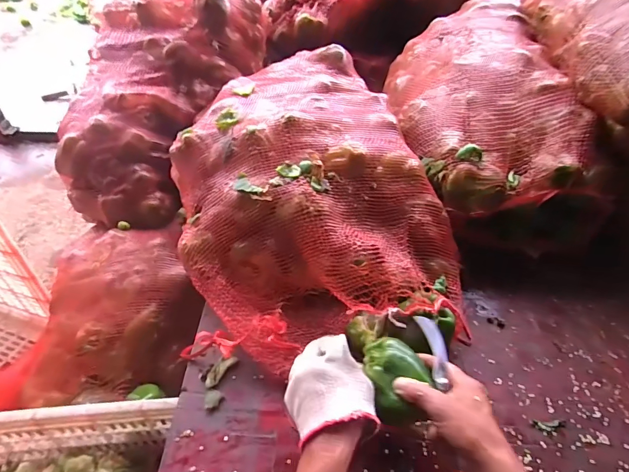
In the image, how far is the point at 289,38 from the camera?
3.754ft

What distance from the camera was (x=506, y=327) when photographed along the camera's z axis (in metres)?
0.638

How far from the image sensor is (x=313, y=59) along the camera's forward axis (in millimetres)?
910

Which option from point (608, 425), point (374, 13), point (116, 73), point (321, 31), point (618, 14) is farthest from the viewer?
point (374, 13)

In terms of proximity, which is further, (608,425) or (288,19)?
(288,19)

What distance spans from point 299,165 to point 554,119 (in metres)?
0.490

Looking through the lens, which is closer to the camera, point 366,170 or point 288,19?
point 366,170

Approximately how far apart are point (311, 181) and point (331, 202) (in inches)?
1.79

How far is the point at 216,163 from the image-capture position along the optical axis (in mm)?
671

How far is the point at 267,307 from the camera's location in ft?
1.993

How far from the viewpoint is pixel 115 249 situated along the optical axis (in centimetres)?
81.0

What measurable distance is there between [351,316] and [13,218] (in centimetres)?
131.9

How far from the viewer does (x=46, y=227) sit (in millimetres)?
1313

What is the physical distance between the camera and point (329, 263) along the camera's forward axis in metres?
0.566

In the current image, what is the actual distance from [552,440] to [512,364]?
11.3 centimetres

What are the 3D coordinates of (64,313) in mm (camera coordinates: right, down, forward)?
(-513, 158, 790)

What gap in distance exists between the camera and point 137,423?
0.641 m

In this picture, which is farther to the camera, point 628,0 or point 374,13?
point 374,13

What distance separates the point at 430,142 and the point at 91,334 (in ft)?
2.418

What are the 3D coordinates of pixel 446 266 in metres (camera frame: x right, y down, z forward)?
(0.224, 0.052, 0.651)

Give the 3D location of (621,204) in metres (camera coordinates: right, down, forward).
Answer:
(0.574, -0.058, 0.720)

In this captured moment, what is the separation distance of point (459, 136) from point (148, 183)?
65.9 centimetres

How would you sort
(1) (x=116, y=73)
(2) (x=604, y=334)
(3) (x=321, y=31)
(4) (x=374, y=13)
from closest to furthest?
1. (2) (x=604, y=334)
2. (1) (x=116, y=73)
3. (3) (x=321, y=31)
4. (4) (x=374, y=13)
